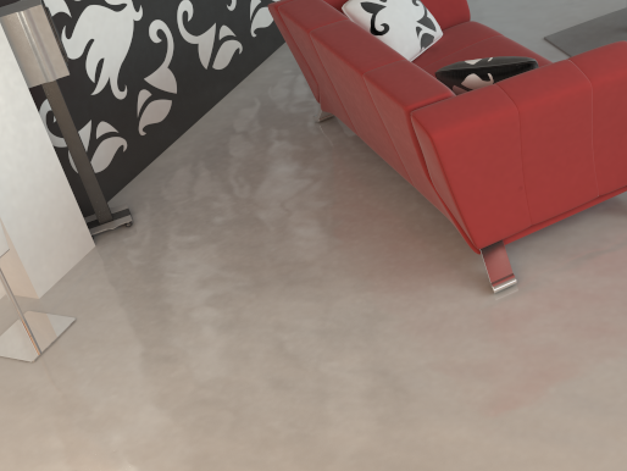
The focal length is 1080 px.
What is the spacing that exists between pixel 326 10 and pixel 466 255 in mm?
1332

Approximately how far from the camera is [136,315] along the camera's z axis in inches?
177

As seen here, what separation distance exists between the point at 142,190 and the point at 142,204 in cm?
14

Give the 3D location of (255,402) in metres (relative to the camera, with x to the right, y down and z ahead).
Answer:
(-0.20, 0.59, 3.84)

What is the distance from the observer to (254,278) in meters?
4.50

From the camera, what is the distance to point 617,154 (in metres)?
4.08

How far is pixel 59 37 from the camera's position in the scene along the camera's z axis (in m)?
4.66

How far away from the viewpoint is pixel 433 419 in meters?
3.53

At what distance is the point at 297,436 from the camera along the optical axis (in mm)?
3631

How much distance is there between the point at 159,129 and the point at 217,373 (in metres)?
2.01

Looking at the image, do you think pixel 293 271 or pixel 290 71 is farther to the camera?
pixel 290 71

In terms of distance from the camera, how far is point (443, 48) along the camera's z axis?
5.02 m

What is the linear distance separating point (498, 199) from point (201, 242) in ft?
4.87

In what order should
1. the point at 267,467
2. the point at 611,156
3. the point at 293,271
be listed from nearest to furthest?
the point at 267,467, the point at 611,156, the point at 293,271

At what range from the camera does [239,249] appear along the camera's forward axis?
472 centimetres

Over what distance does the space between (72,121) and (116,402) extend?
1434 mm

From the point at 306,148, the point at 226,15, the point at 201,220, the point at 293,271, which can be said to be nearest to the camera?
the point at 293,271

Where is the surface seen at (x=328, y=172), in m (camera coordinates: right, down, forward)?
(0.07, -0.30, 5.11)

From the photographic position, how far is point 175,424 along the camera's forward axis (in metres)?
3.85

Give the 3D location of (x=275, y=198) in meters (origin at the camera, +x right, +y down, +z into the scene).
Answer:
(-0.18, -0.17, 5.02)

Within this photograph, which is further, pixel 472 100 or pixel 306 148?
pixel 306 148

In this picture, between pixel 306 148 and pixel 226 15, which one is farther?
pixel 226 15

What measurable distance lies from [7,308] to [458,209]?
208 cm
